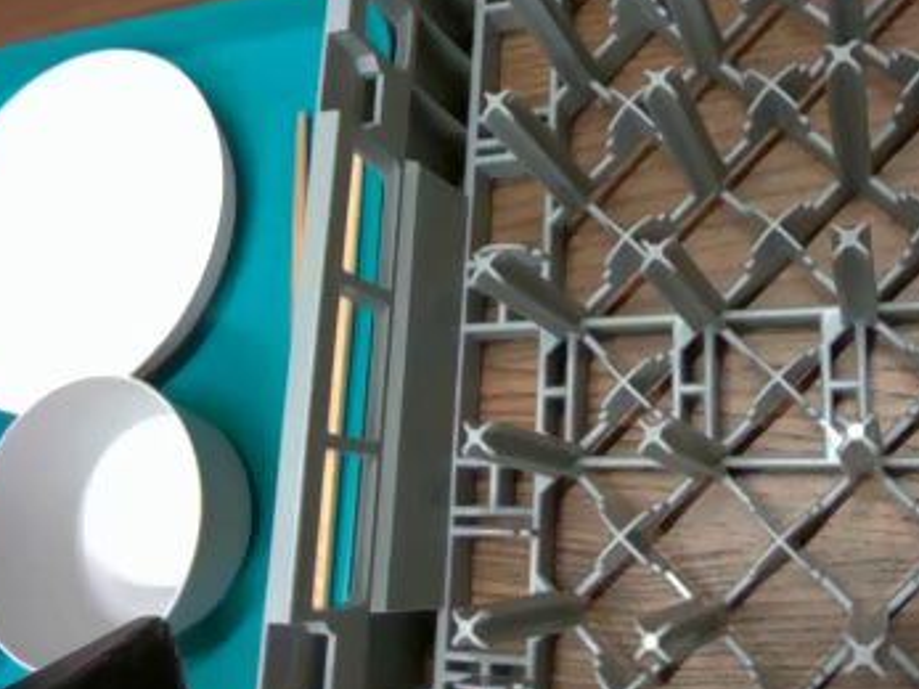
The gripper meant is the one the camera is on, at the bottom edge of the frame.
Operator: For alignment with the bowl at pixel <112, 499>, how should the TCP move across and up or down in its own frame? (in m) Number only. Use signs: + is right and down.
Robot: -0.221, 0.153
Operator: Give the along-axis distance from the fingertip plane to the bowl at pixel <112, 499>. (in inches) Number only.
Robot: 10.0
